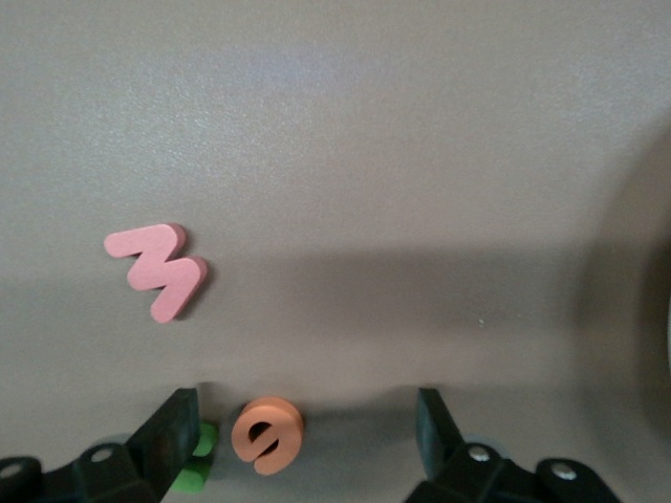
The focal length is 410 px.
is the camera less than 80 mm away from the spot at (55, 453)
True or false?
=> False.
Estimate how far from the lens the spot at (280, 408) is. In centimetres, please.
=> 14.9 cm.
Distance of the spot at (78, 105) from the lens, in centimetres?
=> 14.4 cm.
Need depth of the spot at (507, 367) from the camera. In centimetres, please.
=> 15.0 cm.
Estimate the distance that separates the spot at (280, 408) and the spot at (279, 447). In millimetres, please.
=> 14 mm.
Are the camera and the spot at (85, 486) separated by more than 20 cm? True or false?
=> False.
